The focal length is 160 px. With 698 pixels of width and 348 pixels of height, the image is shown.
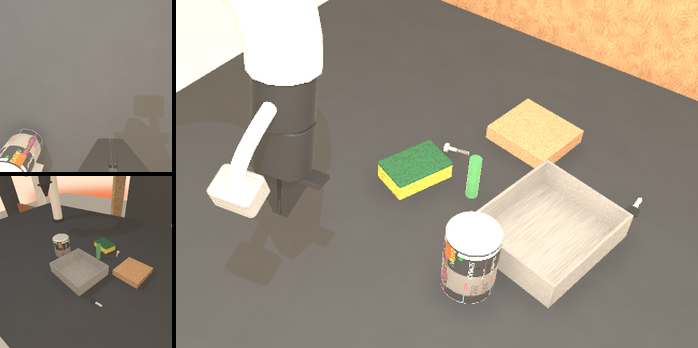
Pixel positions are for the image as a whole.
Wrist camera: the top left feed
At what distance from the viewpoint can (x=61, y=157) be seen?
0.393 meters

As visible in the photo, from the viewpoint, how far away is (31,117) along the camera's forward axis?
0.364 m

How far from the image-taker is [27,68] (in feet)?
1.087

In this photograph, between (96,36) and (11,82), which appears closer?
(96,36)

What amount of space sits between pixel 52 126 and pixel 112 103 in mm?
147

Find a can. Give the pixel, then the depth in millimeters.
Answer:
(18, 153), 296 millimeters

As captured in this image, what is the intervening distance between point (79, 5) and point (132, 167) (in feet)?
0.949

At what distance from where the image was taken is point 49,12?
0.299m

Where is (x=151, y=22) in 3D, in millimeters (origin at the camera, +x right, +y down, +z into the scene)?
(127, -124, 297)

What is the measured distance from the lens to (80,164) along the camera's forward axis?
15.65 inches

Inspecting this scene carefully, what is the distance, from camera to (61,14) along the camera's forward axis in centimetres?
29.9

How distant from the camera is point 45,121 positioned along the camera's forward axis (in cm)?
36.5

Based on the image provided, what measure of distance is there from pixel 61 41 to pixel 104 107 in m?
0.167

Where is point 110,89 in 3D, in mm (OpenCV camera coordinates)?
(54, 6, 338)

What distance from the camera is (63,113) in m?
0.358

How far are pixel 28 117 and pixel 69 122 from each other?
0.094 m
